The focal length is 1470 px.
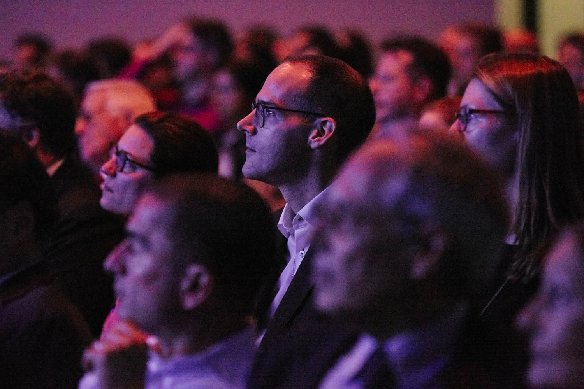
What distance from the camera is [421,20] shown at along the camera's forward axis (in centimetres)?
1510

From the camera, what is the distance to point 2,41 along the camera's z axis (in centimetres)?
1609

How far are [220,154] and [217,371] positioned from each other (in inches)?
254

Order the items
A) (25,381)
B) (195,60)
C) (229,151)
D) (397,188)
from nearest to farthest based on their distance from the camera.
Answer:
(397,188) < (25,381) < (229,151) < (195,60)

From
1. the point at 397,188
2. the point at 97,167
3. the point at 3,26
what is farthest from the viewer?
the point at 3,26

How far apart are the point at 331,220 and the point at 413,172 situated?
0.64ft

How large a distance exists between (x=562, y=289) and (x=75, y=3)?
47.0 feet

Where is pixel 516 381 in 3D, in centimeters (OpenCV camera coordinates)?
(37, 31, 243)

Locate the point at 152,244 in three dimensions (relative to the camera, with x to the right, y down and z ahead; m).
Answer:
(-0.26, 0.09, 2.69)

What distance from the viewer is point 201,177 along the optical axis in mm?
2836

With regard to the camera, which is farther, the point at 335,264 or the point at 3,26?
the point at 3,26

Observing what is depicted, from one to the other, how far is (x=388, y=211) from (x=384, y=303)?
15 cm

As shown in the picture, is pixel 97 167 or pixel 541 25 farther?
pixel 541 25

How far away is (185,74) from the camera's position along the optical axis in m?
10.2

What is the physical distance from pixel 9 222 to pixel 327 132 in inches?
38.9

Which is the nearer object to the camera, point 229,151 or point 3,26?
point 229,151

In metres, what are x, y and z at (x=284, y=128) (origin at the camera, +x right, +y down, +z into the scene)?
(-0.02, -0.20, 4.43)

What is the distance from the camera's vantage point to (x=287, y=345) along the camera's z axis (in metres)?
2.91

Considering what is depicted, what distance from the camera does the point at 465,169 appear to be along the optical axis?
93.0 inches

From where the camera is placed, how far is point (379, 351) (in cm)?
254

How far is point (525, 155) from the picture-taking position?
154 inches

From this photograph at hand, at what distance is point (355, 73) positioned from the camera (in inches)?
181

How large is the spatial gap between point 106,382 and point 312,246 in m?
1.22
